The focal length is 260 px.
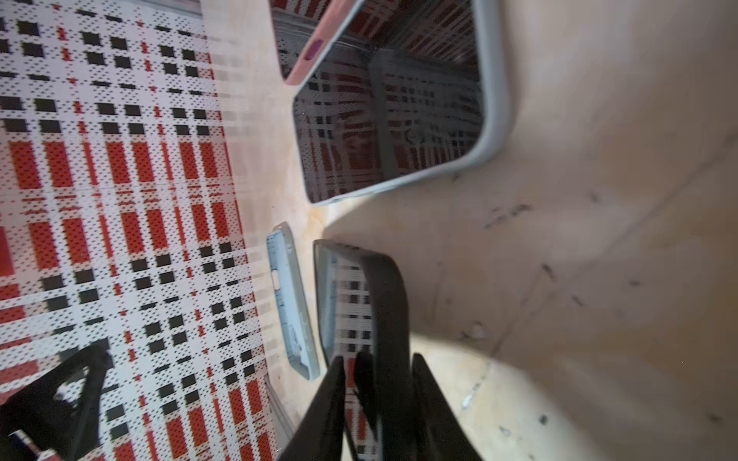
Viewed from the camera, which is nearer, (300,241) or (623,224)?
(623,224)

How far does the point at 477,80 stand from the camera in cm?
7.1

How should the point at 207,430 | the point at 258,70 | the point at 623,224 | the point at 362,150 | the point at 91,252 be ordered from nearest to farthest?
the point at 623,224
the point at 362,150
the point at 258,70
the point at 91,252
the point at 207,430

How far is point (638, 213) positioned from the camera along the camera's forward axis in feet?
0.19

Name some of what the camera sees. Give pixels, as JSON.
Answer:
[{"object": "phone", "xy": [359, 304]}]

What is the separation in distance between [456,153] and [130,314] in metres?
0.60

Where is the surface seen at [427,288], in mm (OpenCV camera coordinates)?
(24, 26, 116)

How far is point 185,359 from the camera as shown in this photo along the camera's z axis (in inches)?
19.33

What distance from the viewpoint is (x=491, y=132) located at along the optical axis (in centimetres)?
7.2

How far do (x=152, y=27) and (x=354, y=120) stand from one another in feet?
2.04

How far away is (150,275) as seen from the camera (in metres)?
0.47

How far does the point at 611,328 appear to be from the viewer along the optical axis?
0.216 feet

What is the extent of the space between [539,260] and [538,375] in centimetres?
3.6

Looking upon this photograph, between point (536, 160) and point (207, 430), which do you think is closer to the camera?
point (536, 160)

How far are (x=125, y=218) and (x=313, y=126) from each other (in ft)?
1.62

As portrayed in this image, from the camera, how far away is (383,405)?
0.247ft

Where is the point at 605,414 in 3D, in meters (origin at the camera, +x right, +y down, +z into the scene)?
(0.063, 0.048, 0.070)

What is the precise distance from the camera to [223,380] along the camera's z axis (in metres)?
0.52
